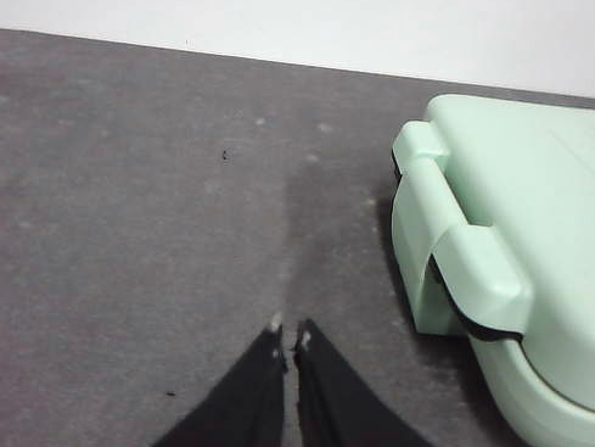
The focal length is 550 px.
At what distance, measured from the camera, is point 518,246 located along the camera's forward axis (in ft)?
0.802

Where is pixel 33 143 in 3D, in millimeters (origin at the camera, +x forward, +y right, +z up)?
(435, -209, 64)

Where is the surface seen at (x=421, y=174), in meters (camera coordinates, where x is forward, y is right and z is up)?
(0.326, 0.073, 0.029)

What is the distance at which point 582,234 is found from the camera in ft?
0.823

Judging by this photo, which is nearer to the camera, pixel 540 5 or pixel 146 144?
pixel 146 144

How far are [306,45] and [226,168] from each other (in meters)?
0.313

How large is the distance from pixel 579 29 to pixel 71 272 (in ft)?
2.202

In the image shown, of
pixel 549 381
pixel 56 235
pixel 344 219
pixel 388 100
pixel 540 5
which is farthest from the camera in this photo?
pixel 540 5

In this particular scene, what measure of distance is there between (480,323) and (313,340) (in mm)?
143

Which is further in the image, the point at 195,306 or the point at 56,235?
the point at 56,235

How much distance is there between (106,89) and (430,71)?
1.331 feet

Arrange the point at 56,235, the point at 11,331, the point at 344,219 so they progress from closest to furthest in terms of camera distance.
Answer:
the point at 11,331 < the point at 56,235 < the point at 344,219

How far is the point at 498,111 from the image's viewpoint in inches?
14.71

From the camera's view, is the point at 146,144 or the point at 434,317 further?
the point at 146,144

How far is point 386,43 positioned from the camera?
2.275ft

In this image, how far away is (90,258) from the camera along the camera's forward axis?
32.8 centimetres

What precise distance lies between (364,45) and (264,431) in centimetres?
66.2

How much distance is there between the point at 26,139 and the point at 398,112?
368 millimetres

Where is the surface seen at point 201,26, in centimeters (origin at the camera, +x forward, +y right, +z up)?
(67.2, -11.8, 24.3)

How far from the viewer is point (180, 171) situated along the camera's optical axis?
1.408ft

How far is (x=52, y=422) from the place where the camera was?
0.779ft

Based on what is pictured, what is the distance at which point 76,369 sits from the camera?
0.261 meters

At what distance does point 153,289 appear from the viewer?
0.314m
